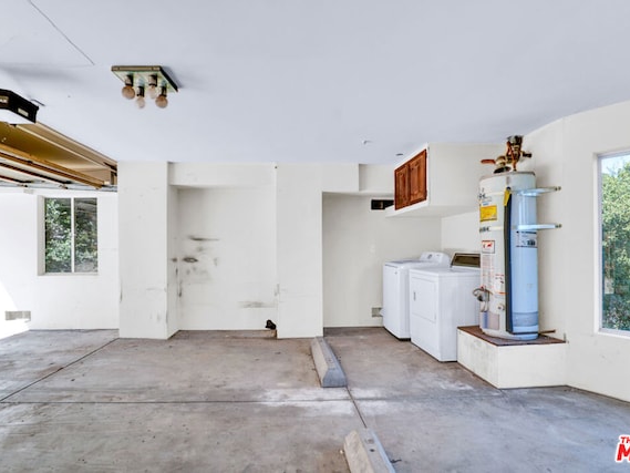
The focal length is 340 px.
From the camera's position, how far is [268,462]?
2.05 meters

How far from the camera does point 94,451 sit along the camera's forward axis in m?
2.16

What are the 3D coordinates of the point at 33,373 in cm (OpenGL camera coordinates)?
(-286, -140, -342)

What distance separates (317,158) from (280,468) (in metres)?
3.47

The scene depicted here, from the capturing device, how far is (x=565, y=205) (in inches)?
122

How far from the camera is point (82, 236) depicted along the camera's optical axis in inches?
207

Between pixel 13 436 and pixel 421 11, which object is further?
pixel 13 436

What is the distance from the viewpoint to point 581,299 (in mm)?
2987

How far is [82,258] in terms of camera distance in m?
5.26

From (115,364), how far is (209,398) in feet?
4.90

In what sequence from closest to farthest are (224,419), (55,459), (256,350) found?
1. (55,459)
2. (224,419)
3. (256,350)

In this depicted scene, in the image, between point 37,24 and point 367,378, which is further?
point 367,378

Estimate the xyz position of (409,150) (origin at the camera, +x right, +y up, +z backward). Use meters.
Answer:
(1.14, 1.05, -4.11)

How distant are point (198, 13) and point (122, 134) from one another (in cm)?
232

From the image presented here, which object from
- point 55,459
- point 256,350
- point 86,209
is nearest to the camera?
point 55,459

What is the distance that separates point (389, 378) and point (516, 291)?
1.44 meters

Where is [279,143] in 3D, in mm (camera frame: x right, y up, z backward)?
(-404, 1058, -3839)

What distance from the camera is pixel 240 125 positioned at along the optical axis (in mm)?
3290

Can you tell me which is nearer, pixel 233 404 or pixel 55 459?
pixel 55 459

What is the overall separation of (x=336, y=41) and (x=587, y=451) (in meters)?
2.95

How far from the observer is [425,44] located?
6.46 ft

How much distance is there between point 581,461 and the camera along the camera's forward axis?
203 cm

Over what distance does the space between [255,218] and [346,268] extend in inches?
63.7
